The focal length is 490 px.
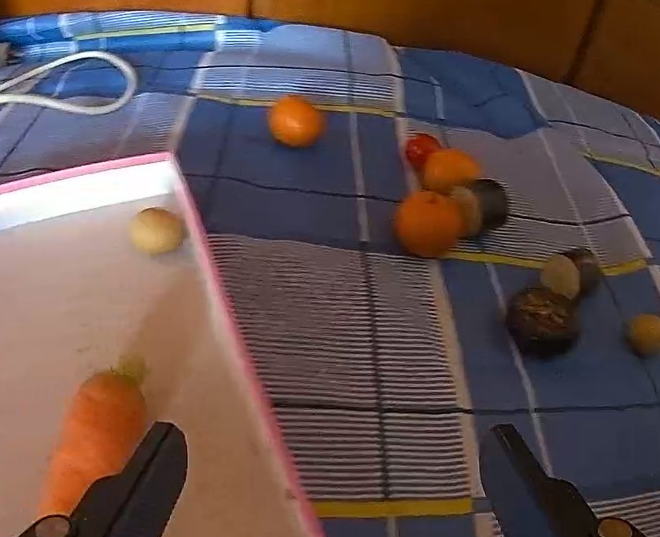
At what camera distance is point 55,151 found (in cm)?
31.2

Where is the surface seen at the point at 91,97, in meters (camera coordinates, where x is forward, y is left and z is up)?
(0.363, 0.201, 0.147)

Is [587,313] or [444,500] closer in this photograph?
[444,500]

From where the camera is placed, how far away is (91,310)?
222 millimetres

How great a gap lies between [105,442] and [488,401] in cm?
17.0

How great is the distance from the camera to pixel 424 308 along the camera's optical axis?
0.848 ft

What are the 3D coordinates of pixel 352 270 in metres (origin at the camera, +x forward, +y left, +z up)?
(0.271, -0.012, -0.001)

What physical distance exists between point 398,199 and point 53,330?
22.6 cm

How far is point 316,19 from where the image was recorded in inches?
18.83

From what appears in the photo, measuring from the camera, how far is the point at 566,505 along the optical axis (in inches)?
2.99

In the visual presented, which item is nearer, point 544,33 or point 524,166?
point 524,166

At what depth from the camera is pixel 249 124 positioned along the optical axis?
357 mm

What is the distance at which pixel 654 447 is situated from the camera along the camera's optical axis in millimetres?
209

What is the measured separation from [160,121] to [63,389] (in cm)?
22.5

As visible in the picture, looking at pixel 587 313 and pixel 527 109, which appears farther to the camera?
pixel 527 109

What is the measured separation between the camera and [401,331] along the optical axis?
0.245m

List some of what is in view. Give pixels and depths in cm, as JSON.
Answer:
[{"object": "pink-rimmed tray", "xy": [248, 383], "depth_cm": 18.3}, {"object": "carrot", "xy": [93, 439], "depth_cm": 15.2}, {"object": "small pale round fruit", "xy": [159, 230], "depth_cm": 24.3}, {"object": "blue checked cloth", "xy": [377, 347], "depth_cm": 23.6}]

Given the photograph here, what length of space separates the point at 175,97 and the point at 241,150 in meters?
0.092
